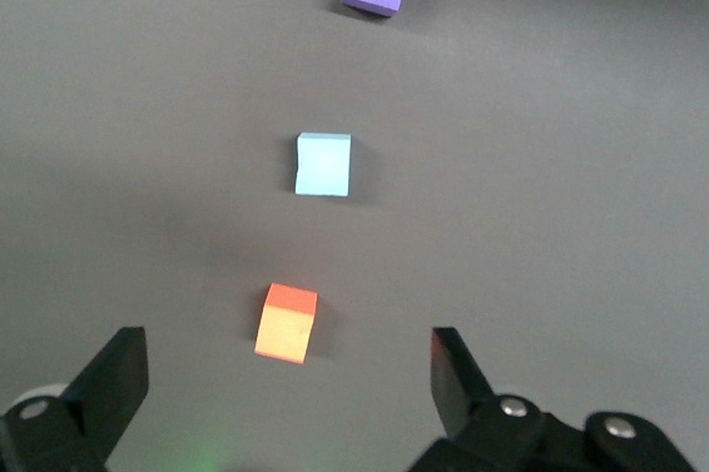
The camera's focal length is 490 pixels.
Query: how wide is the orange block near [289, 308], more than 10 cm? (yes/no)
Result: no
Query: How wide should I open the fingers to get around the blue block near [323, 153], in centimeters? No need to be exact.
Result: 5 cm
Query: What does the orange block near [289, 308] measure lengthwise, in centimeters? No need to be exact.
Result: 9 cm
